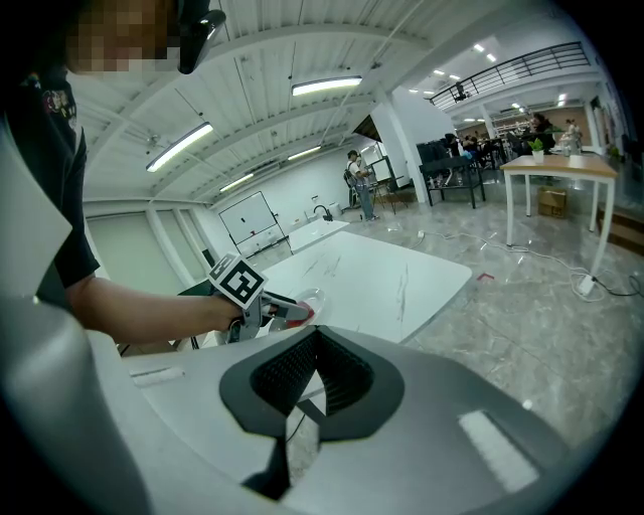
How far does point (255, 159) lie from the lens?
13.296ft

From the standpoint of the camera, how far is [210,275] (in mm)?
232

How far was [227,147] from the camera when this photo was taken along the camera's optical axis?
2.495 meters

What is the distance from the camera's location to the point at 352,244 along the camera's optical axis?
62.2 centimetres

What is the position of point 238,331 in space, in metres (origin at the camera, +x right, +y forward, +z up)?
(-0.147, 0.235, -0.143)

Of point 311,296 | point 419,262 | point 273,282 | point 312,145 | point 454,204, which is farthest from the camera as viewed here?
point 312,145

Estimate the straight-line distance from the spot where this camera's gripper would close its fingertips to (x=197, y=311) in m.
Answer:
0.217

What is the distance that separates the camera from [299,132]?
3.734 metres

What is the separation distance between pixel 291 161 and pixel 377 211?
11.229 ft

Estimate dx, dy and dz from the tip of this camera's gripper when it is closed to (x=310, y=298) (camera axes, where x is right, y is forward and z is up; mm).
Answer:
(-22, 303, -76)

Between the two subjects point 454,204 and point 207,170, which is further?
point 207,170

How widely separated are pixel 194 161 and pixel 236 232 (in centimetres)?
197.1

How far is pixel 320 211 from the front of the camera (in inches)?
200.58

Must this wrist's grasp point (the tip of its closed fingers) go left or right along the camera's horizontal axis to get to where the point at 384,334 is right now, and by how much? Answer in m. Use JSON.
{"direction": "right", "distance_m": 0.113}

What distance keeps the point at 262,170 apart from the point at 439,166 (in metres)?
5.082

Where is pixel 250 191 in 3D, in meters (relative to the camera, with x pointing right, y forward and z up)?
(-2.461, 4.799, 2.094)

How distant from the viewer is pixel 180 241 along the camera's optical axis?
128.96 inches

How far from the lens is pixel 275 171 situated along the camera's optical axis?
189.52 inches

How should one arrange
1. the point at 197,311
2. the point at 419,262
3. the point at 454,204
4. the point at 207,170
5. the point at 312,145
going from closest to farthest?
the point at 197,311, the point at 419,262, the point at 454,204, the point at 207,170, the point at 312,145

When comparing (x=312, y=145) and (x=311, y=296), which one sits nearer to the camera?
(x=311, y=296)

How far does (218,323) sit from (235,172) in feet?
17.063

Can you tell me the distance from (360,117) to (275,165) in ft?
10.598

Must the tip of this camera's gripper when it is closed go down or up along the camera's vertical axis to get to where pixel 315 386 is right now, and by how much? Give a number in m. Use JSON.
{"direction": "down", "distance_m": 0.152}

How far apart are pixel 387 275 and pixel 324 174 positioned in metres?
5.506

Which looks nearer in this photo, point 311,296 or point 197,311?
point 197,311

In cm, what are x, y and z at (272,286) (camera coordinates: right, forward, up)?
(-19.7, 58.9, -13.9)

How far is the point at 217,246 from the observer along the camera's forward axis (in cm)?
465.4
